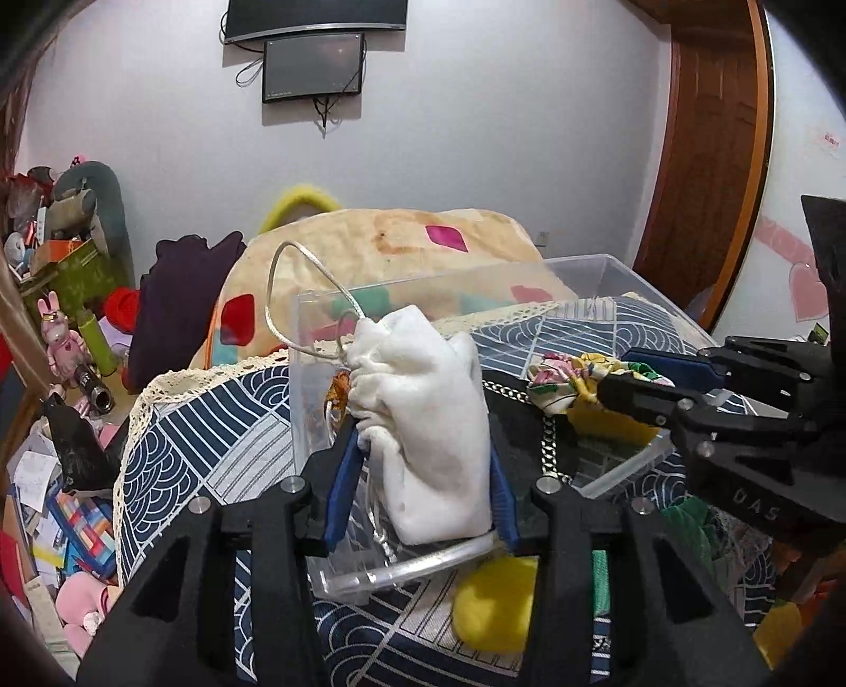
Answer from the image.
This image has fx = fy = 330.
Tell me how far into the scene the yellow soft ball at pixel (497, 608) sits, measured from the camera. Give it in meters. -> 0.093 meters
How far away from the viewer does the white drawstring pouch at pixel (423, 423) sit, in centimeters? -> 9.3 centimeters
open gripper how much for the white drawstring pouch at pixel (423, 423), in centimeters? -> 4.1 centimeters
